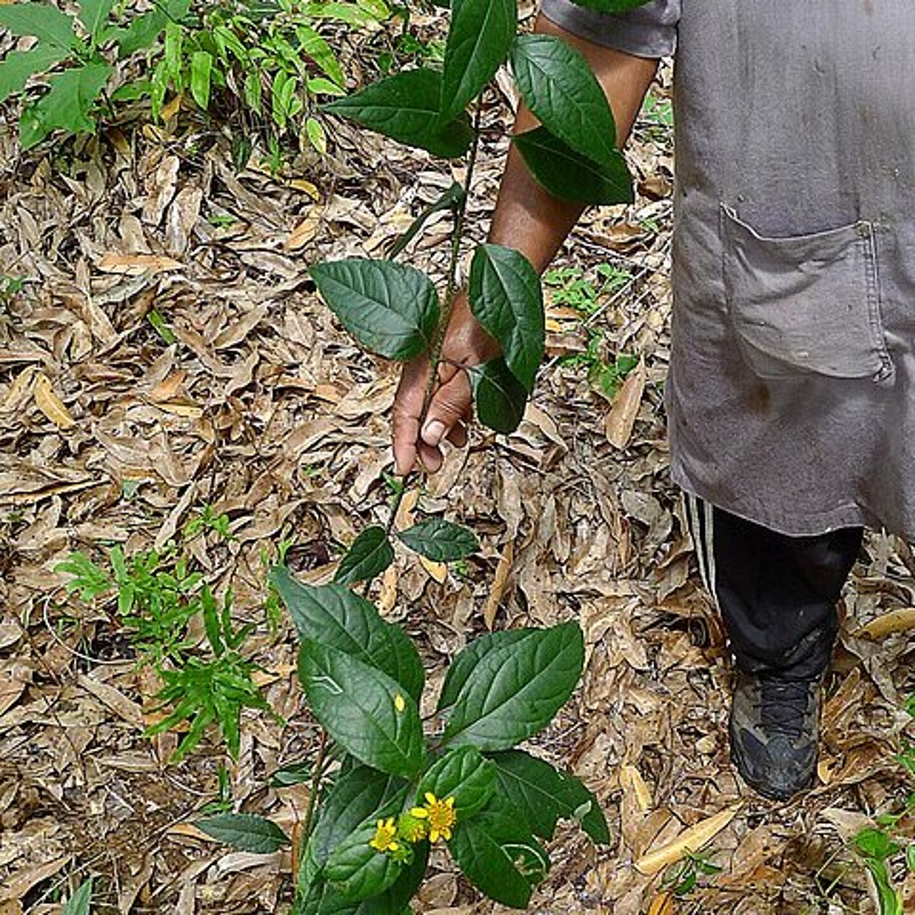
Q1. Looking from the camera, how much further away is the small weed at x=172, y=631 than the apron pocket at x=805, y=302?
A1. 0.60 m.

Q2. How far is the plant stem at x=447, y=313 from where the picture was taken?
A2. 1.86 m.

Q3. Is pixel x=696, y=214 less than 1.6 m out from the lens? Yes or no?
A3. No.

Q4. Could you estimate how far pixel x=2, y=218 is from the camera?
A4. 3.23 m.

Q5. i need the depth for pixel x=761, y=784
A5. 2.58 m.

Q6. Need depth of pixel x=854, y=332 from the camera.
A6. 2.06 m.

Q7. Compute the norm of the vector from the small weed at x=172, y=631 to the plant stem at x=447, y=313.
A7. 0.94 m.

